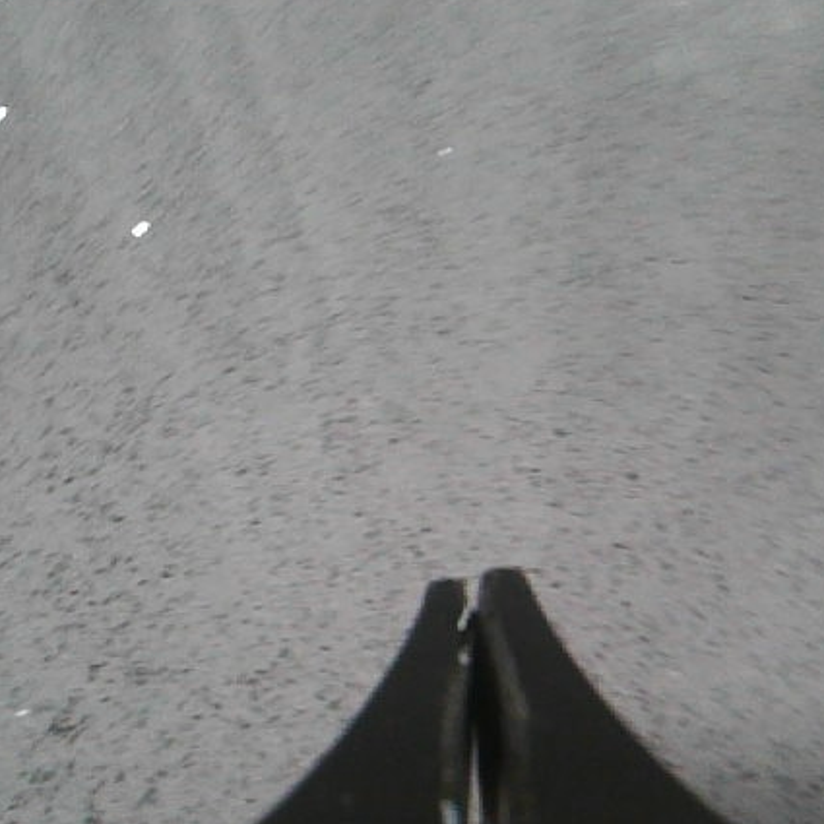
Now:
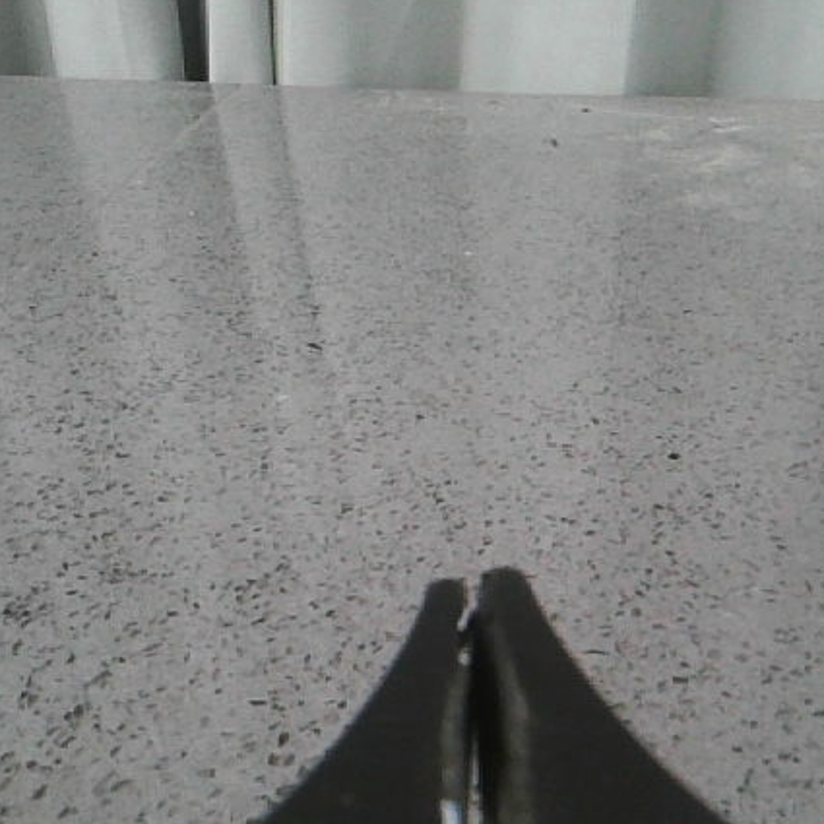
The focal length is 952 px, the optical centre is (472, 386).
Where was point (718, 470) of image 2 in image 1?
[671, 492]
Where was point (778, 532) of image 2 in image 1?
[723, 569]
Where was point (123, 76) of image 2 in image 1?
out of view
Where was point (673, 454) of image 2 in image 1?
[631, 474]
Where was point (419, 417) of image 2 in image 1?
[393, 440]
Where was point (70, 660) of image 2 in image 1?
[121, 771]
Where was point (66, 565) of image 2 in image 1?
[96, 661]
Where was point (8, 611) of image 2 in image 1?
[57, 720]
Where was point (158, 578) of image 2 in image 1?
[179, 671]
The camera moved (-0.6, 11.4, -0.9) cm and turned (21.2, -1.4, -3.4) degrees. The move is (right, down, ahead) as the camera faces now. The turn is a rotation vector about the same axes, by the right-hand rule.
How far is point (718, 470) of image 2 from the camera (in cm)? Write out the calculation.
Match in image 1: (671, 492)
Lens distortion: small
Without the rotation = (671, 492) rotated by (-21.2, 1.4, 3.4) degrees = (703, 899)
Shift in y = 899 - 470 = 429 px
Pixels from centre = 899 - 386 = 513 px
Depth = (focal length × move down - pixels from centre × move ahead) / shift = (952 × 11.4 - 513 × (-0.9)) / 429 = (10852.8 - (-461.7)) / 429 = 11314.5 / 429 = 26.4 cm
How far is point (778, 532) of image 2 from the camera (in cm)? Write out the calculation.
Match in image 1: (723, 569)
Lens distortion: small
Without the rotation = (723, 569) rotated by (-21.2, 1.4, 3.4) degrees = (767, 1005)
Shift in y = 1005 - 532 = 473 px
Pixels from centre = 1005 - 386 = 619 px
Depth = (focal length × move down - pixels from centre × move ahead) / shift = (952 × 11.4 - 619 × (-0.9)) / 473 = (10852.8 - (-557.1)) / 473 = 11409.9 / 473 = 24.1 cm
